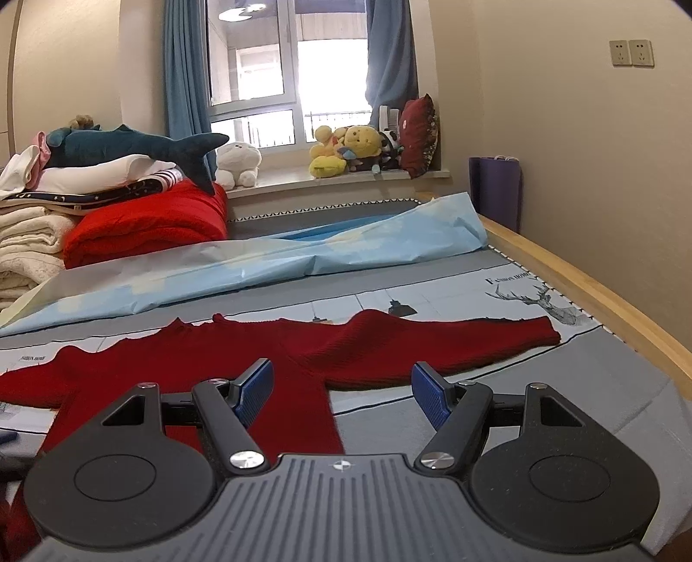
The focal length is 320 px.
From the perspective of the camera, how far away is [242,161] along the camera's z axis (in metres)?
1.350

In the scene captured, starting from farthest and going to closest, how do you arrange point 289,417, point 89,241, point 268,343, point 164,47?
point 164,47 > point 89,241 > point 268,343 > point 289,417

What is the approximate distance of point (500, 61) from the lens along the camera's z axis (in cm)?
105.9

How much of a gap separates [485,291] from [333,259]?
376mm

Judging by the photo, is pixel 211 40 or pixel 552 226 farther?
pixel 211 40

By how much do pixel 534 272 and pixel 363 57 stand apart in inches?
78.64

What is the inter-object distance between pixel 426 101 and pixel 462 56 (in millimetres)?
342

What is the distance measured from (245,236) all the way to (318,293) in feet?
2.055

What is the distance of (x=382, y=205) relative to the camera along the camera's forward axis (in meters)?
1.403

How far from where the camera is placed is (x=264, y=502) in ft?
0.147

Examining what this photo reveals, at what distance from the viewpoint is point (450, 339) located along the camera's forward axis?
51.5 centimetres

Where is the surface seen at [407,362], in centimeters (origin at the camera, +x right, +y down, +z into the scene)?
(9.4, 10.7, 48.2)

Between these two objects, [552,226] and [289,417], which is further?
[552,226]

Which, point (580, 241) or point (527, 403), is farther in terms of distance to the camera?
point (580, 241)

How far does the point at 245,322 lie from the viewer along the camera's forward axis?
0.615 metres

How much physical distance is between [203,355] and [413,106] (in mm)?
1372

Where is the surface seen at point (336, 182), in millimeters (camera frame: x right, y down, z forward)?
(-42, -485, 1388)

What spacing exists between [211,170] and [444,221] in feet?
3.537

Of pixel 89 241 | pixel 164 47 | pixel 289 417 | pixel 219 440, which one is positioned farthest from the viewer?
pixel 164 47

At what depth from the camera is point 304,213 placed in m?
1.375

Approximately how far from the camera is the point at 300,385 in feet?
1.493

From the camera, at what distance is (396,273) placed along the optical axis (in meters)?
0.777

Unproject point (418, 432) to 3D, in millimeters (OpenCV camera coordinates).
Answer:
(90, 174, 370)
